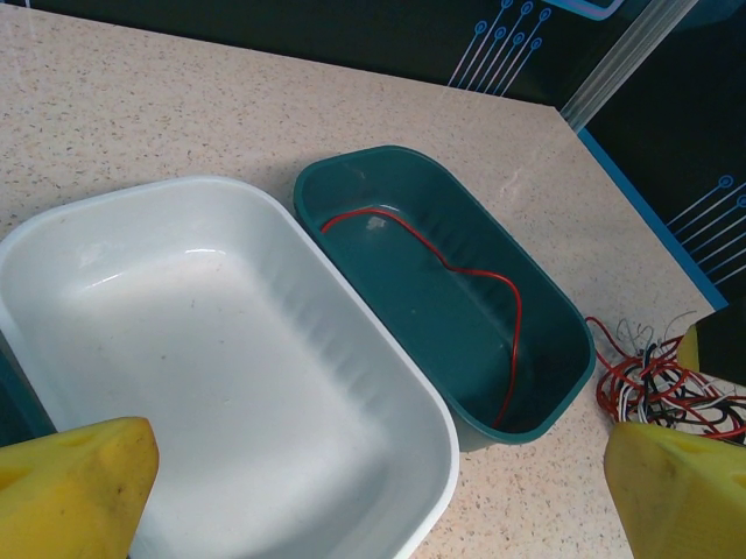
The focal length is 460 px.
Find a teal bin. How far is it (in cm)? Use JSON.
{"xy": [350, 164], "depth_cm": 36.7}
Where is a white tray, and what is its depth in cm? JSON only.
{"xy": [70, 234], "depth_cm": 24.7}
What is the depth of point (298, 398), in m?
0.295
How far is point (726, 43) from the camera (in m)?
0.618
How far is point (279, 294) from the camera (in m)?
0.323
